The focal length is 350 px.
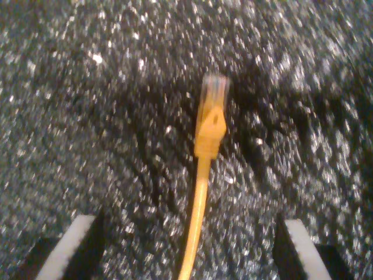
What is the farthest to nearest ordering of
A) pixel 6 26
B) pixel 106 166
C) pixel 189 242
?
pixel 189 242
pixel 106 166
pixel 6 26

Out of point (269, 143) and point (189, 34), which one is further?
point (269, 143)

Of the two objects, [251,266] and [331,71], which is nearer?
[331,71]

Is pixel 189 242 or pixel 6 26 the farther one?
pixel 189 242

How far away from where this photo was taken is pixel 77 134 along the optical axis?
17.4 cm

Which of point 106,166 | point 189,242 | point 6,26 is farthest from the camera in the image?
point 189,242

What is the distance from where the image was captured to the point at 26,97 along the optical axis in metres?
0.166

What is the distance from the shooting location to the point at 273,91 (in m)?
0.176

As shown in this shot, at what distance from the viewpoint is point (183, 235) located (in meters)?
0.199

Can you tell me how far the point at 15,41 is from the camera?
0.158m

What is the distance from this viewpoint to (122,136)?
0.578 feet

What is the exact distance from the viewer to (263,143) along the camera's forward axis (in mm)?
184

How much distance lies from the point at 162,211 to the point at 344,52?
122 millimetres

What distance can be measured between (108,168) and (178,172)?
35 millimetres

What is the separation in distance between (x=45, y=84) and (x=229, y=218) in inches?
4.65

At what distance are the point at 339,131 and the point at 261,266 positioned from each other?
3.59 inches

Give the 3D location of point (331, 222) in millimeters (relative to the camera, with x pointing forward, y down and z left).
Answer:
(206, 48, -81)

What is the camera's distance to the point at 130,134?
0.578 feet

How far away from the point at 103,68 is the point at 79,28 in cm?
2.0

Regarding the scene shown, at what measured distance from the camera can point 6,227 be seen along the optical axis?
186 millimetres

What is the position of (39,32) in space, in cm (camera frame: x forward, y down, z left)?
(15.8, -4.7, 6.7)

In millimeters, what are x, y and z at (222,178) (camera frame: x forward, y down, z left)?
(189, 21, -17)
